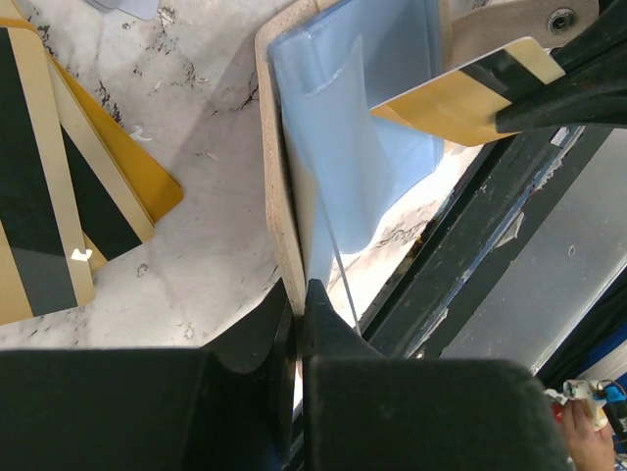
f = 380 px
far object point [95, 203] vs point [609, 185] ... point [609, 185]
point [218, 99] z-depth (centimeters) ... 13.0
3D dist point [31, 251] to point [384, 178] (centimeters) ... 13.5
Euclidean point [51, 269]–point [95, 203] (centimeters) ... 2.6
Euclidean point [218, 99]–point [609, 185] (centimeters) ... 43.0
